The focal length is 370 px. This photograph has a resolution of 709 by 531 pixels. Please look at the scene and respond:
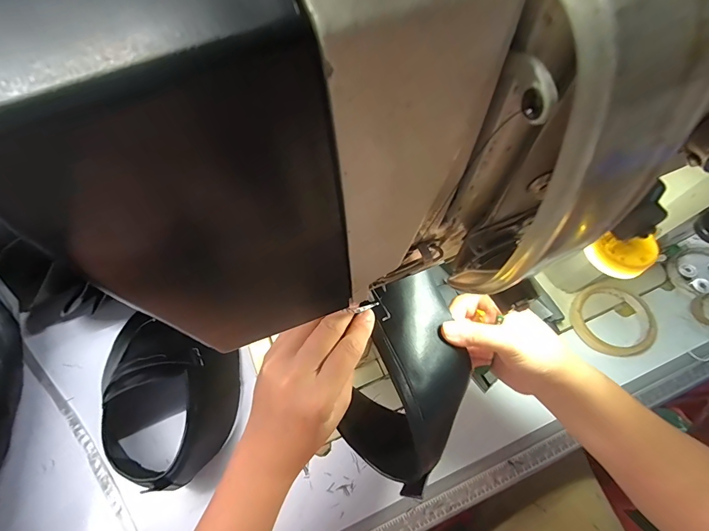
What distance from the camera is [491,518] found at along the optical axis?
50.1 centimetres

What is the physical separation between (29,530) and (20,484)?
0.051 metres

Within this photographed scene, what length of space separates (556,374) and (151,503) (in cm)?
44.4

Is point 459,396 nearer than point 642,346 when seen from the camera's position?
Yes

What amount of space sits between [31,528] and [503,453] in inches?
20.30

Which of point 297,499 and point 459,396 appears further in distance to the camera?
point 297,499

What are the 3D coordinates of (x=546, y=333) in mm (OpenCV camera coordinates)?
(155, 55, 294)

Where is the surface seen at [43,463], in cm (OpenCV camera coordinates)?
(-36.4, 23.1, 42.7)

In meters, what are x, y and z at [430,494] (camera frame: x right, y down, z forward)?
(0.081, 0.244, 0.390)

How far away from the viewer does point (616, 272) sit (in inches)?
7.61

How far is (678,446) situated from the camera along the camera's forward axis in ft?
0.967

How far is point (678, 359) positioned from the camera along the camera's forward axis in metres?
0.435

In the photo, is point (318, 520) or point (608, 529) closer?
point (318, 520)

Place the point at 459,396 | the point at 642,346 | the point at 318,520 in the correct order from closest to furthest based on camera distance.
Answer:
the point at 459,396 < the point at 318,520 < the point at 642,346

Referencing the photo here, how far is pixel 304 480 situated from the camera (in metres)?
0.400

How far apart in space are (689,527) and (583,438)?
0.358ft

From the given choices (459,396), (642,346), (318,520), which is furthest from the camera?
(642,346)

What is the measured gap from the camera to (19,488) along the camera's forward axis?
41.2 cm

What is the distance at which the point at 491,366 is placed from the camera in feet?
1.048

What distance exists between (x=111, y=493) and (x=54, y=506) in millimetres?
60

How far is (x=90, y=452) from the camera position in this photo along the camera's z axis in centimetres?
43.4

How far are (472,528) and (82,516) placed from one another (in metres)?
0.479

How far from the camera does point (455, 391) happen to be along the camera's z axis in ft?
0.950
